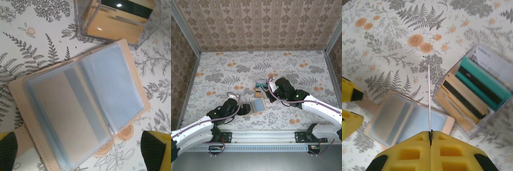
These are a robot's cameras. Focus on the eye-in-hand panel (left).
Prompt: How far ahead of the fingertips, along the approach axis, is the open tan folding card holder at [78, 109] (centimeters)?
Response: 6.3

